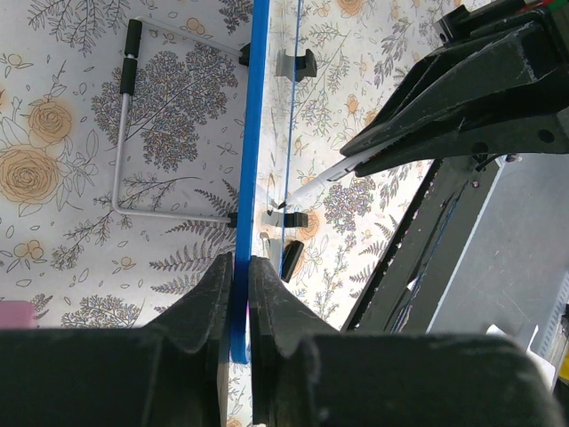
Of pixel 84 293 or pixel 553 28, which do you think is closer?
pixel 553 28

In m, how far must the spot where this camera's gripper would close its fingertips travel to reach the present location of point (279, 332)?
0.076

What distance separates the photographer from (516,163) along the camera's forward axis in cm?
66.1

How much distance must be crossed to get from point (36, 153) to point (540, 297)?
2.727ft

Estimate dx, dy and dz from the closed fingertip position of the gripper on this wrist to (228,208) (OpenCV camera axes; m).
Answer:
(-0.036, -0.025, 0.192)

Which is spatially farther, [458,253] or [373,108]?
[458,253]

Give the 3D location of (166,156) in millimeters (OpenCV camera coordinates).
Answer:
(-96, -47, 304)

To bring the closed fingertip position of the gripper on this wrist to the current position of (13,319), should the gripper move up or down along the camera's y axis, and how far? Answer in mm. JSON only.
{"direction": "down", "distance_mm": 52}

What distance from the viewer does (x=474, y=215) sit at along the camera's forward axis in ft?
1.926

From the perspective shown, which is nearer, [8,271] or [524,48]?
[524,48]

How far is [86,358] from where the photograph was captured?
0.031 m

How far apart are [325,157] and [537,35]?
0.844ft

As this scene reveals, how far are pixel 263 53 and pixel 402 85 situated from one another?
145mm

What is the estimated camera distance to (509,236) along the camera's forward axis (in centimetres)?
65.7

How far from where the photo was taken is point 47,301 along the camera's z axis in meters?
0.255

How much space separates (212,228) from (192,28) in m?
0.169

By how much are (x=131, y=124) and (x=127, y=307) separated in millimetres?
142

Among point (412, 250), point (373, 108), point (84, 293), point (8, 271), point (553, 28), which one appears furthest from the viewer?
point (412, 250)

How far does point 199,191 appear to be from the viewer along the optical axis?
0.323 m

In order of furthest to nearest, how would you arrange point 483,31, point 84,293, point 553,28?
point 84,293 > point 483,31 > point 553,28

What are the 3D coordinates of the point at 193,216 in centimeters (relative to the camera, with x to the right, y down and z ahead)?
(-7.8, 0.3, 31.8)

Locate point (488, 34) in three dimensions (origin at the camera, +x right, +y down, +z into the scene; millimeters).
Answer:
(95, -84, 187)

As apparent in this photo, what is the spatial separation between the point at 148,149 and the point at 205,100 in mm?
67

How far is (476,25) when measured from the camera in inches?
8.56

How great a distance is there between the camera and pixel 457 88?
193mm

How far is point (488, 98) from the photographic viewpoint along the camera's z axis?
204 millimetres

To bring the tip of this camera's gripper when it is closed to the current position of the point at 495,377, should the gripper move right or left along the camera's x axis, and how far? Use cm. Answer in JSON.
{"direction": "right", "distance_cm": 3.3}
